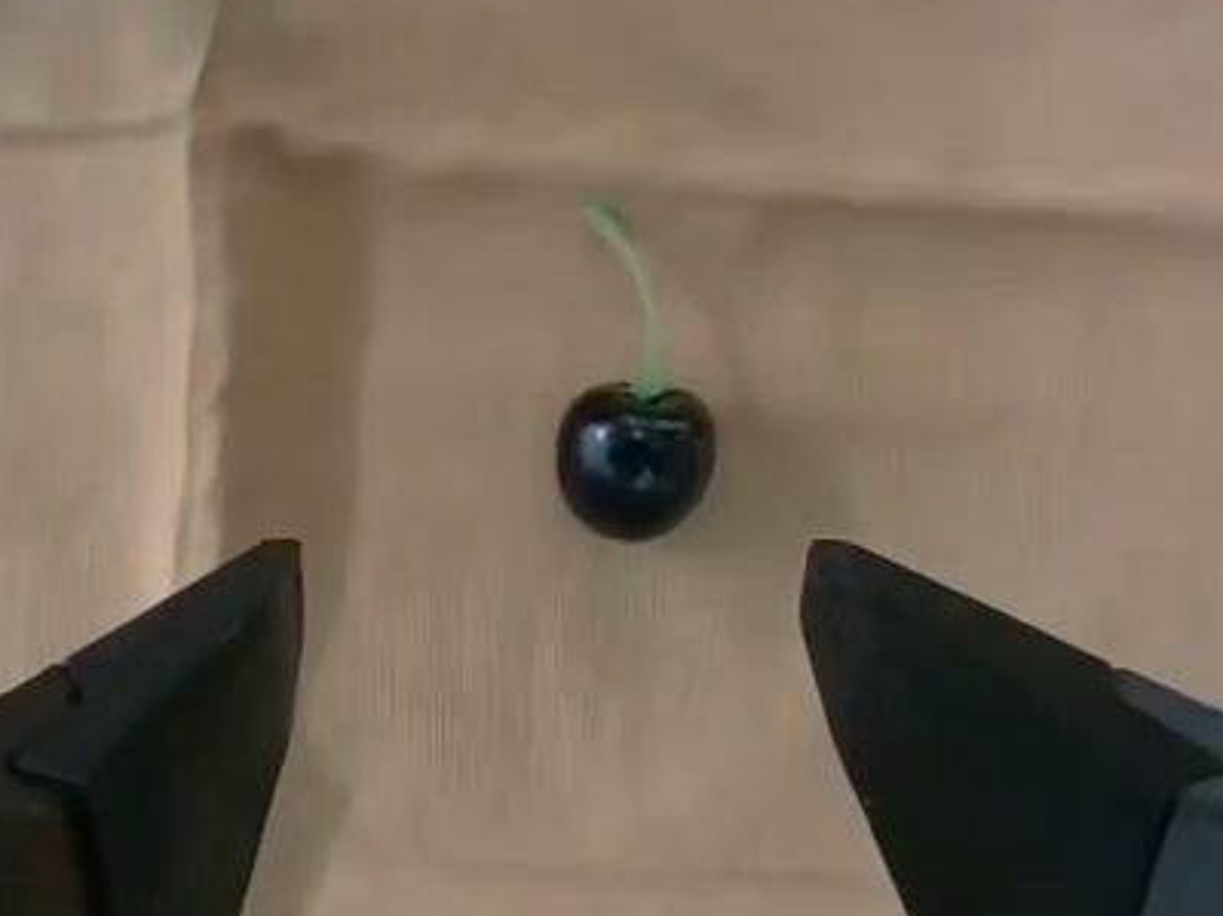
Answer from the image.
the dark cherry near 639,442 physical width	1 inch
